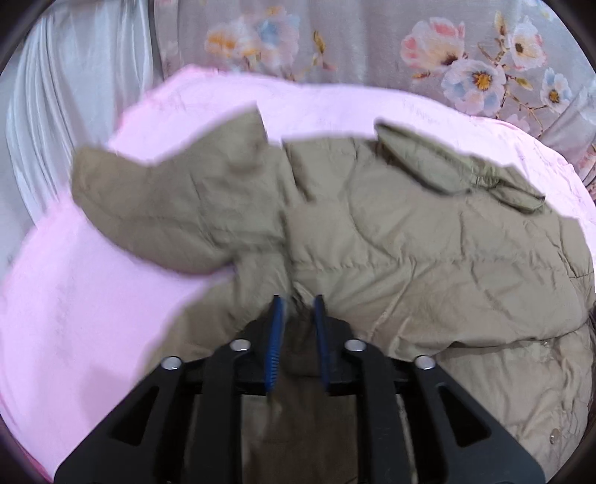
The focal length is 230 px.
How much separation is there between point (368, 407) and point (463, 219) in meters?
0.209

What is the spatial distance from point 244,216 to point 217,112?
0.330 meters

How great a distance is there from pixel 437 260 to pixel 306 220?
108mm

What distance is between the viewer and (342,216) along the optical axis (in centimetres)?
17.7

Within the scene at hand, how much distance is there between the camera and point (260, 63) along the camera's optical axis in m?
0.488

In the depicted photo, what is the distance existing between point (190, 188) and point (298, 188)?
94 mm

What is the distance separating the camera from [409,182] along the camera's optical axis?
213 millimetres

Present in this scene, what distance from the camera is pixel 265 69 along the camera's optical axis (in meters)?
0.504

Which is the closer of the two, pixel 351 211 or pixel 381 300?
pixel 381 300

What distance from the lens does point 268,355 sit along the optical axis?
0.236 feet

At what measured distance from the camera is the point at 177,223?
0.157 metres

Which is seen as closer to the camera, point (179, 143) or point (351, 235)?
point (351, 235)

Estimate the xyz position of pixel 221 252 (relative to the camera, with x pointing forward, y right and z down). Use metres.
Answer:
(0.154, -0.053, 0.007)

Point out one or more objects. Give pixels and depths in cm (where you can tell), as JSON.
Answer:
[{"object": "pink sheet", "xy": [75, 317]}, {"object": "grey floral cover", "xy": [354, 41]}, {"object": "khaki quilted jacket", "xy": [391, 231], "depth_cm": 16.9}]

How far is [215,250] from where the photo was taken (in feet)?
0.504

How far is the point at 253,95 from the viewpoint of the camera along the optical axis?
1.344 feet

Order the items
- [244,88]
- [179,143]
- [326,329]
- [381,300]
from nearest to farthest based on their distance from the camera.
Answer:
1. [326,329]
2. [381,300]
3. [179,143]
4. [244,88]

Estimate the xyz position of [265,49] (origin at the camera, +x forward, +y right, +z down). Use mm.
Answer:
(447, -88, -519)
